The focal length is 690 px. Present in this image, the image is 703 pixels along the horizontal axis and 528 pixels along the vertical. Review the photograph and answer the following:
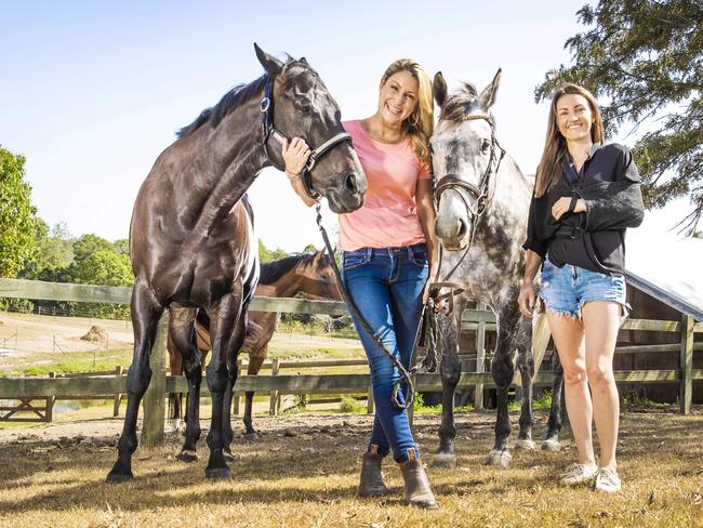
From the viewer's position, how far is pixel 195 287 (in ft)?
13.6

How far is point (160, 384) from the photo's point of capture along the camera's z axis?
5.45 metres

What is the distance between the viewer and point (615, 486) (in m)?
3.23

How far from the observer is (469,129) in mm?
3934

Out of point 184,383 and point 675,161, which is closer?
point 184,383

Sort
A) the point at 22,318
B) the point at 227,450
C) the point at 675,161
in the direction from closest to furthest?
the point at 227,450, the point at 675,161, the point at 22,318

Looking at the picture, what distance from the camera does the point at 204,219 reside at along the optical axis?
4109 mm

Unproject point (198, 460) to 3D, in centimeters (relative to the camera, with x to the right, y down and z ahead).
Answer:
(-105, 135, 473)

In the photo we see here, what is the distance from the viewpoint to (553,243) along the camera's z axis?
3.41 meters

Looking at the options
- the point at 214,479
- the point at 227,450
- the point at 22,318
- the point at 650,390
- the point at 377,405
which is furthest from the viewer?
the point at 22,318

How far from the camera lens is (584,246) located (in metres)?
3.23

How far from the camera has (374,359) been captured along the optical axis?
3010 mm

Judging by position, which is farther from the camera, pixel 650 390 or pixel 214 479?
pixel 650 390

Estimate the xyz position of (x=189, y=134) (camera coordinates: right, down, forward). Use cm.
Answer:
(-103, -82, 437)

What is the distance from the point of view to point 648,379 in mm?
9047

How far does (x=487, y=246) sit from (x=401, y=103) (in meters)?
2.02

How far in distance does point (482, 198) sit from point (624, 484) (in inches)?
66.9

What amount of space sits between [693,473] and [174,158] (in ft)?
11.8

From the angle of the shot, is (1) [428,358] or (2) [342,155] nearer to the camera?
(2) [342,155]

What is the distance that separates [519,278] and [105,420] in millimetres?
7531

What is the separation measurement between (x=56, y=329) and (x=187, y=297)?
43081mm

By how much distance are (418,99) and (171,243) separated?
1.77 metres

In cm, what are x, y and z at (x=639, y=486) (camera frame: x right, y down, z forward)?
(144, 111, 343)
